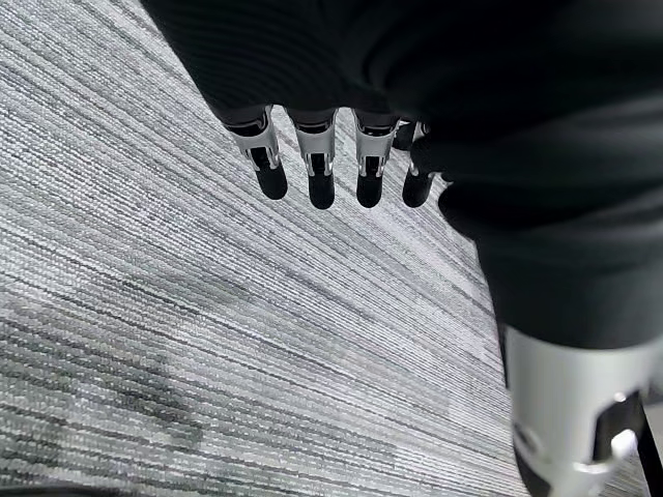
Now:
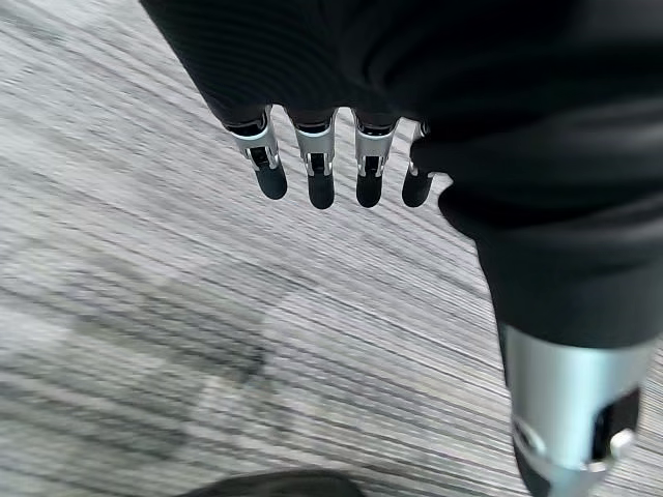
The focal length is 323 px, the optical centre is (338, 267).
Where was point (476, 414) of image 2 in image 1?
[297, 418]
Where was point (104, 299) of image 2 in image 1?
out of view
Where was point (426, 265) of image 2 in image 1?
[273, 262]
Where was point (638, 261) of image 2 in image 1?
on the gripper
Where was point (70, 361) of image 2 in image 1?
out of view
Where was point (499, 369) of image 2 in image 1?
[335, 372]
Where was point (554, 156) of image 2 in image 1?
on the gripper
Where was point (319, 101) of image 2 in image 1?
on the gripper
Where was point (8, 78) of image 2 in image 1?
out of view
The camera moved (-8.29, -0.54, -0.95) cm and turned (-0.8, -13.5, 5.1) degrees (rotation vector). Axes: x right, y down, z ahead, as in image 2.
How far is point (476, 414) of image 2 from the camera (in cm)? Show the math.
Same point in image 1: (297, 418)
Lens distortion: small
Without the rotation = (297, 418) rotated by (0.8, 13.5, -5.1) degrees = (387, 413)
Shift in x = 387 - 476 = -89 px
Pixels from centre = 387 - 338 = 49 px
Depth = (focal length * move right - pixels from centre * move ahead) / shift = (323 * (-8.29) - 49 * (-0.95)) / (-89) = (-2677.67 - (-46.55)) / (-89) = -2631.12 / (-89) = 29.6 cm
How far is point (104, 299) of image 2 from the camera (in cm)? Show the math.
Same point in image 1: out of view, so can't triangulate
Estimated depth ≈ 20.2 cm
